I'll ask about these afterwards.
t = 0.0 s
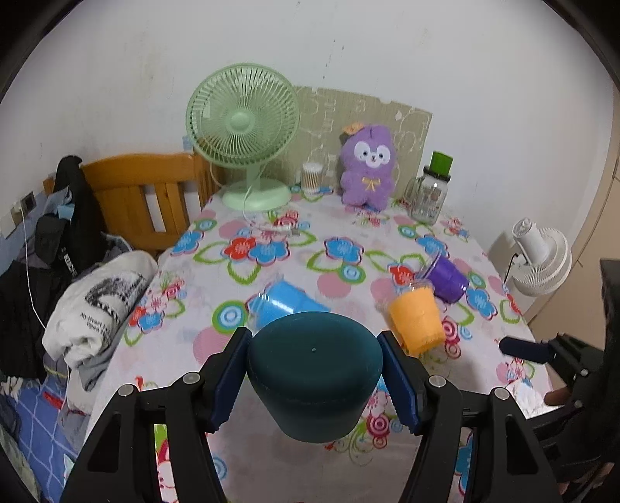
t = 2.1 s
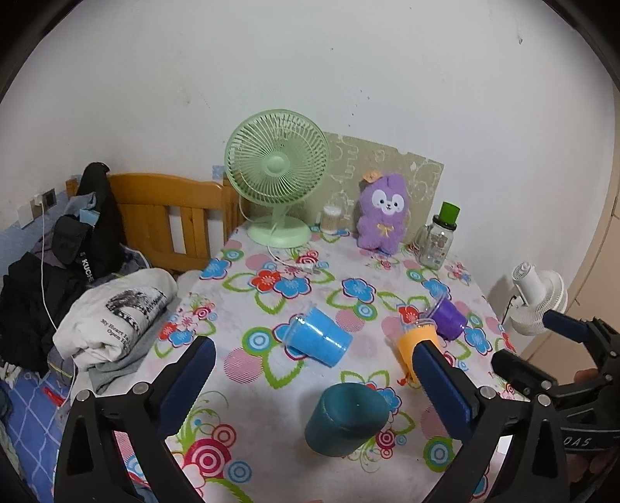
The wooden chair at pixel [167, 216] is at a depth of 71.6 cm.
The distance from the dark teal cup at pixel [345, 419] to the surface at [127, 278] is 71.5 cm.
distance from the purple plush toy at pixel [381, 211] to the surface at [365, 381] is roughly 43.8 cm
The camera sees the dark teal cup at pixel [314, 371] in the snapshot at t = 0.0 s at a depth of 8.7 cm.
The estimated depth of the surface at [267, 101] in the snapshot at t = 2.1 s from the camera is 53.1 cm.
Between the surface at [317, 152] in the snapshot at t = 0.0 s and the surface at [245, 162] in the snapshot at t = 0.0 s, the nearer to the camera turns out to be the surface at [245, 162] in the snapshot at t = 0.0 s.
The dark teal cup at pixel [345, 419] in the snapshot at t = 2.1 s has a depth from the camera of 16.6 cm.
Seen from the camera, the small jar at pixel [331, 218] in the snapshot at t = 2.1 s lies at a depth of 66.6 cm.
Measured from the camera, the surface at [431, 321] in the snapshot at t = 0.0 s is 26.4 cm away.
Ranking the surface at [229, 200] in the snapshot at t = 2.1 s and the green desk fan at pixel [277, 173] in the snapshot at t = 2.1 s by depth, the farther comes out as the surface at [229, 200] in the snapshot at t = 2.1 s.
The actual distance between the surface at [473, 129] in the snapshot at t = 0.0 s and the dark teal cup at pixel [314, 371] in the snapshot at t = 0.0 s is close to 77.8 cm.
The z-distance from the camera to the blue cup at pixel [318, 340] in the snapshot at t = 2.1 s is 30.6 cm.
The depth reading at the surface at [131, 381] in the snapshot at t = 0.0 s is 20.9 cm.
